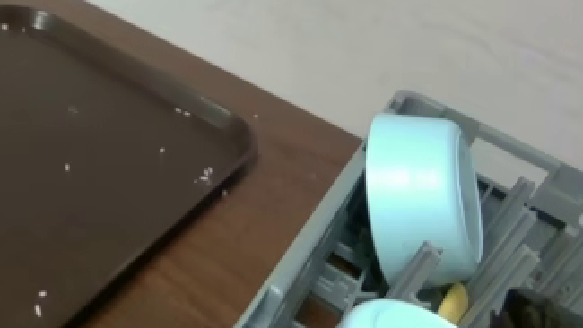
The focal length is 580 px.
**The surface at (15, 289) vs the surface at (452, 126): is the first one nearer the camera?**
Yep.

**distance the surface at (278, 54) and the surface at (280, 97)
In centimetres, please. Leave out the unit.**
4.8

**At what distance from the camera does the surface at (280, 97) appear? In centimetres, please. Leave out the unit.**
65.0

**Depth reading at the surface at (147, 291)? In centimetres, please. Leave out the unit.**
33.7

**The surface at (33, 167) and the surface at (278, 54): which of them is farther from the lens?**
surface at (278, 54)

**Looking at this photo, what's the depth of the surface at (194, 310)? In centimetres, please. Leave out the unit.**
34.0

